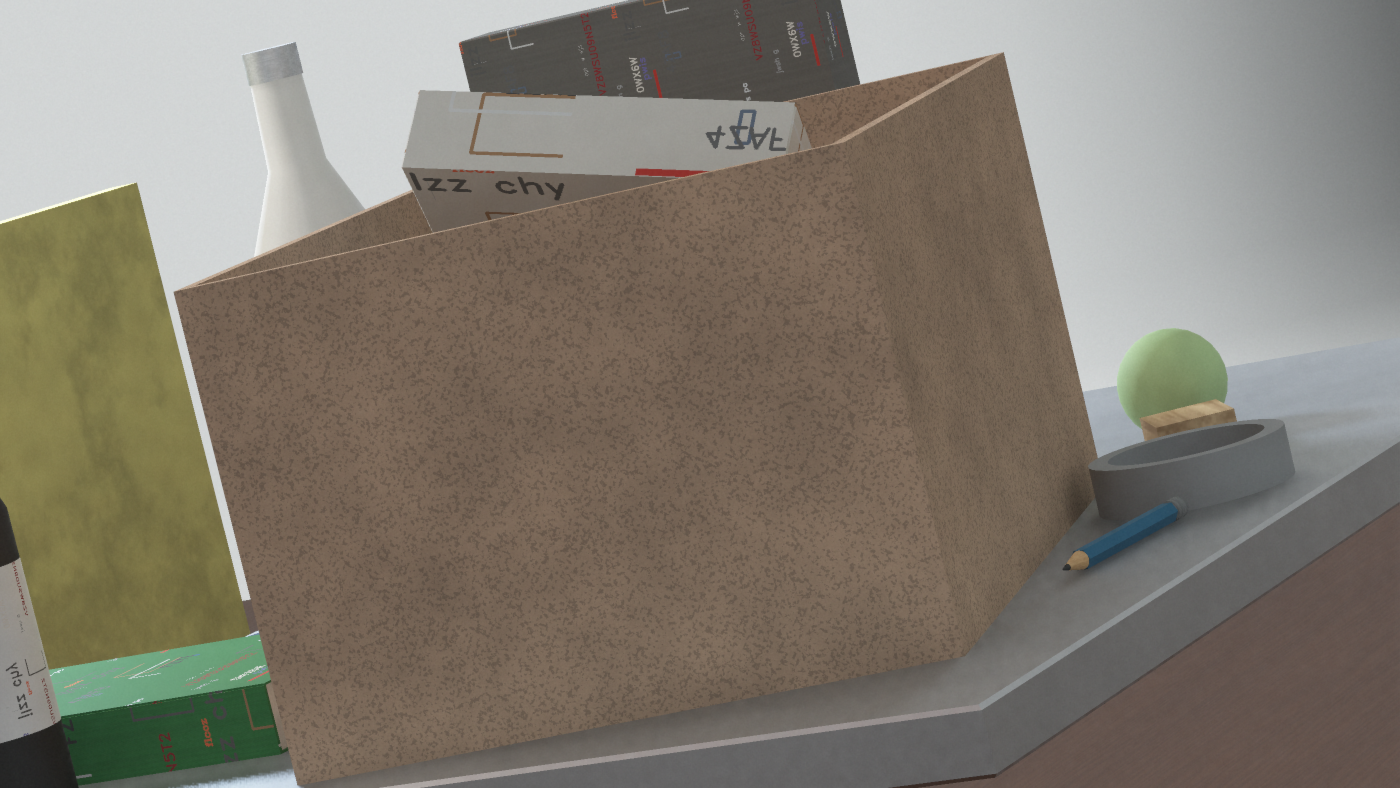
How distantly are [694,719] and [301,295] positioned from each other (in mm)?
246

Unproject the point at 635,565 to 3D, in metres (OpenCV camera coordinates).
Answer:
(-0.027, 0.072, 2.097)

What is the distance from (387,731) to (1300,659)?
3.320 metres

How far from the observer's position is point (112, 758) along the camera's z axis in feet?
7.477

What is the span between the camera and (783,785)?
6.565ft

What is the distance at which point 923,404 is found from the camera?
2.092 meters

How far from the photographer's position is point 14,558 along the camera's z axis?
221.3 cm

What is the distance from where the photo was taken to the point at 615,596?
82.71 inches

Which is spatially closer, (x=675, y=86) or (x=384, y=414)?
(x=384, y=414)

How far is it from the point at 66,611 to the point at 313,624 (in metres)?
0.884

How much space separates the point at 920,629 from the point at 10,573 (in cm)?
42.0

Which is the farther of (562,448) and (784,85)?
(784,85)

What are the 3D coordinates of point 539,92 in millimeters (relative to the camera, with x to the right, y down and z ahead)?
(-84, -158, 2600)

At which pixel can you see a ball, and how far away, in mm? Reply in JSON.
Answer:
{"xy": [1169, 373], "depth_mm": 2529}

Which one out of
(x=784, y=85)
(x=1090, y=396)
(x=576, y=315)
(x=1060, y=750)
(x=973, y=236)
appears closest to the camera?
(x=576, y=315)

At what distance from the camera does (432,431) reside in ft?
6.913

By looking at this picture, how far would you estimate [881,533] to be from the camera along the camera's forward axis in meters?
2.070

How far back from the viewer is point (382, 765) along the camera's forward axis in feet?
7.009
